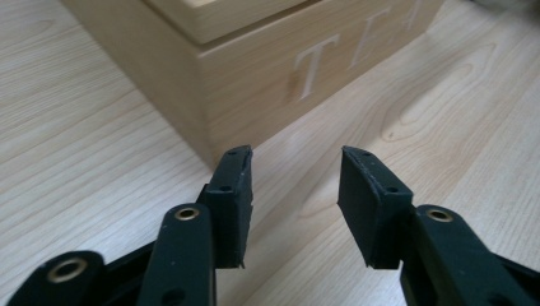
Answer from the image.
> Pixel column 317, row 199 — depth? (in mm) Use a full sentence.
From where the picture was taken, pixel column 317, row 199 is about 144 mm away.
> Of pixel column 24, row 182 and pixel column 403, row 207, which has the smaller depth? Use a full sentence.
Between pixel column 24, row 182 and pixel column 403, row 207, the lens is nearest to pixel column 403, row 207.
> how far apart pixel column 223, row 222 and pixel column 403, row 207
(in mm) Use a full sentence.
Going straight from pixel column 223, row 222 to pixel column 403, row 207 covers 47 mm.
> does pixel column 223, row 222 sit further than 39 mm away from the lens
Yep
